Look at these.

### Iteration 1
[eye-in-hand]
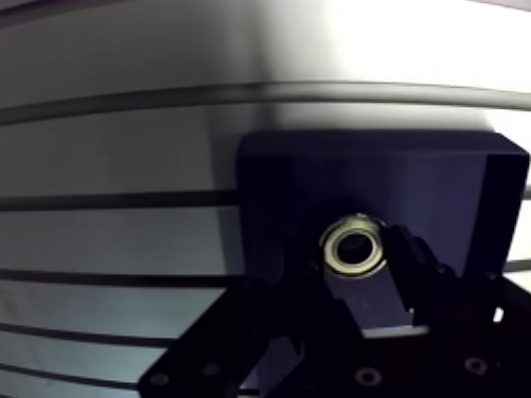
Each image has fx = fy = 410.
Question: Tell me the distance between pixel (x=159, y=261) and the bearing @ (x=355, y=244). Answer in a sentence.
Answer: The direct distance between pixel (x=159, y=261) and the bearing @ (x=355, y=244) works out to 10.3 cm.

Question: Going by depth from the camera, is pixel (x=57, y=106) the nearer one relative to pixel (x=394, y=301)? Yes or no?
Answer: Yes


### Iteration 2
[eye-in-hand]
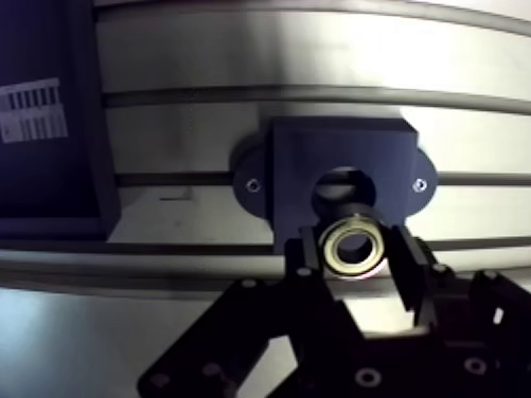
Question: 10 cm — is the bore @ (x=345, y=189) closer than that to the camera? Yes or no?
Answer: No


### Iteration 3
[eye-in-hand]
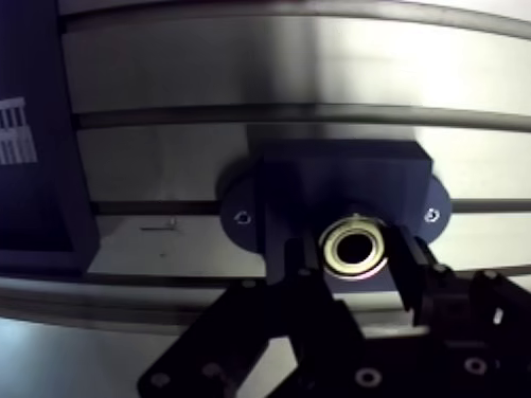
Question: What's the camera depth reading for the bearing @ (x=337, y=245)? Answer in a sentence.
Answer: The bearing @ (x=337, y=245) sits 17.5 cm from the camera.

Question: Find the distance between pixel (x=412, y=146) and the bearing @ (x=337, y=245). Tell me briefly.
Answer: Straight-line distance, pixel (x=412, y=146) to the bearing @ (x=337, y=245): 5.9 cm.

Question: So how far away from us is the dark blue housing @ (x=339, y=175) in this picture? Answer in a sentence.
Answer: The picture puts the dark blue housing @ (x=339, y=175) at a depth of 17.1 cm.

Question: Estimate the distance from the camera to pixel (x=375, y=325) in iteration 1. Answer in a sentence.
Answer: Along the camera's viewing axis, pixel (x=375, y=325) in iteration 1 is 22.0 cm out.

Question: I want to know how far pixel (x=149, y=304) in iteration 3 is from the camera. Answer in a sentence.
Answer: Pixel (x=149, y=304) in iteration 3 is at a depth of 24.3 cm.

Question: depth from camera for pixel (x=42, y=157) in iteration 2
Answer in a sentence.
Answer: Measured from the camera, pixel (x=42, y=157) in iteration 2 is 22.1 cm away.

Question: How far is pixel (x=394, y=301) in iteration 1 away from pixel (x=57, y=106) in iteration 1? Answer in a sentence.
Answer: In the real scene, pixel (x=394, y=301) in iteration 1 and pixel (x=57, y=106) in iteration 1 are separated by 20.4 cm, point to point.

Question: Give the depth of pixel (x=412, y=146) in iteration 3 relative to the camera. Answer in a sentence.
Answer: The camera's distance to pixel (x=412, y=146) in iteration 3 comes out to 18.1 cm.

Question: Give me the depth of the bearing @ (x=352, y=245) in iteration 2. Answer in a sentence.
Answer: In camera coordinates, the bearing @ (x=352, y=245) in iteration 2 has a depth of 18.2 cm.

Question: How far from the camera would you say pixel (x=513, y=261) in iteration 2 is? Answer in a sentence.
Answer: In camera coordinates, pixel (x=513, y=261) in iteration 2 has a depth of 26.4 cm.

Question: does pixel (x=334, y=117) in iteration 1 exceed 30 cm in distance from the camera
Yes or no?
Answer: No

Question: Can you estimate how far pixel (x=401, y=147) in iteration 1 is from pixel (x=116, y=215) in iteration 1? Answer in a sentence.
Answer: distance from pixel (x=116, y=215) in iteration 1 to pixel (x=401, y=147) in iteration 1 is roughly 14.1 cm

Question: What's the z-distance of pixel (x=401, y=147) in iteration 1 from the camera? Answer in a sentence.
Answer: Pixel (x=401, y=147) in iteration 1 appears at a camera distance of 15.7 cm.

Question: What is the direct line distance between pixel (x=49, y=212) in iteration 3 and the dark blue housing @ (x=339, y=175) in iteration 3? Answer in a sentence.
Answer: Between pixel (x=49, y=212) in iteration 3 and the dark blue housing @ (x=339, y=175) in iteration 3, the distance is 15.5 cm.

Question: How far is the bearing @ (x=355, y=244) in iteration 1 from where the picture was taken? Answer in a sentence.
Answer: The depth of the bearing @ (x=355, y=244) in iteration 1 is 18.1 cm.

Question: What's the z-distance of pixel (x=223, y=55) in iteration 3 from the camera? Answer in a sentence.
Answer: Pixel (x=223, y=55) in iteration 3 sits 17.1 cm from the camera.

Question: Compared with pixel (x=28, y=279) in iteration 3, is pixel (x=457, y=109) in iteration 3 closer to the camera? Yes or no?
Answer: Yes

